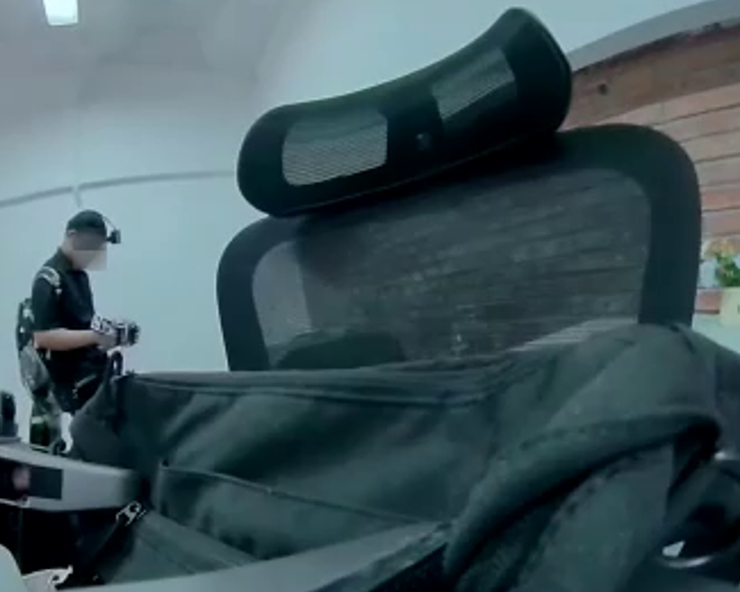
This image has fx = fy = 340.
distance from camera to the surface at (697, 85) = 0.49 meters
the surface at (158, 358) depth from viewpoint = 2.49 meters
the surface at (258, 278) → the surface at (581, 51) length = 0.84 meters
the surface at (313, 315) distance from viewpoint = 0.39 meters
